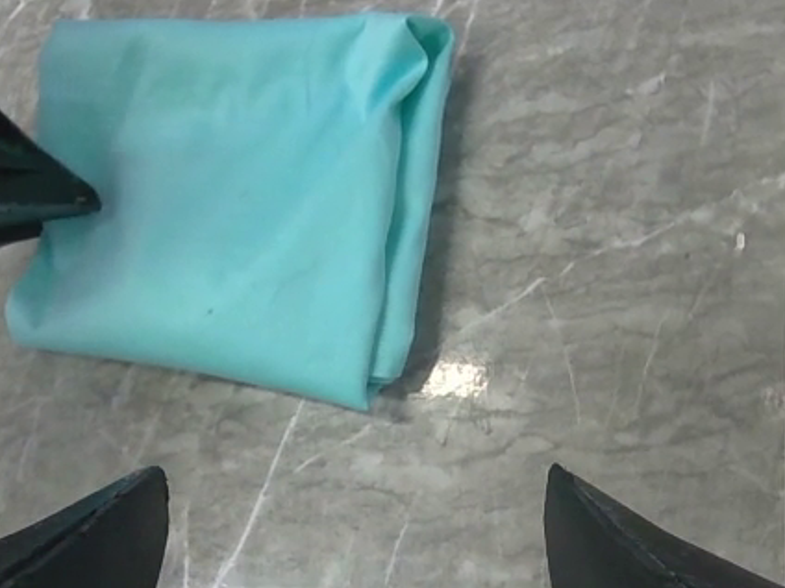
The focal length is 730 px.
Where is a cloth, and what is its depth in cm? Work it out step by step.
Pixel: (258, 154)
Opposite edges: (203, 372), (251, 22)
Size in pixels = √((251 − 203)² + (372 − 22)²) = 353 px
Actual size ≈ 18.2 cm
Distance from the camera = focal length × actual size / size in pixels = 730 × 18.2 / 353 = 37.6 cm
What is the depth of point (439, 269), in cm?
35.0
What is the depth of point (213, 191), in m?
0.366
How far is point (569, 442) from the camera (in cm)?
32.0
